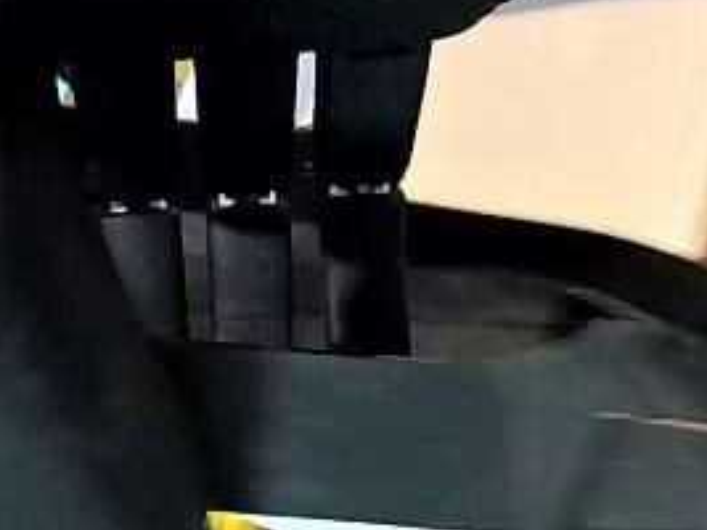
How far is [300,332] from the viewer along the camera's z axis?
10.9cm

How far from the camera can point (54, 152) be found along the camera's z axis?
7.3 centimetres

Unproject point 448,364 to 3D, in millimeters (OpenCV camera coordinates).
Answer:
(11, 12, 99)

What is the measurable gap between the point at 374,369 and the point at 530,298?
1.98 inches

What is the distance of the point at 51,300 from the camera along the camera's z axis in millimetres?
70

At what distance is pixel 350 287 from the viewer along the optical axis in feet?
0.36

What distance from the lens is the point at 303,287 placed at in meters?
0.11

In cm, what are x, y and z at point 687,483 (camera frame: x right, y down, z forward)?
(4.7, 3.2, 12.7)

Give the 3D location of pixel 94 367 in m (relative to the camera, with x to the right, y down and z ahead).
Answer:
(-0.025, 0.010, 0.074)

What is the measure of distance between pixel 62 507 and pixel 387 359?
4.2cm

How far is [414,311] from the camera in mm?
124

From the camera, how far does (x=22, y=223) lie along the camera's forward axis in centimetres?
6.8

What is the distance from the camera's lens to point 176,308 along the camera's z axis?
0.11 meters

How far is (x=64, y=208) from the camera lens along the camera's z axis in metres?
0.07
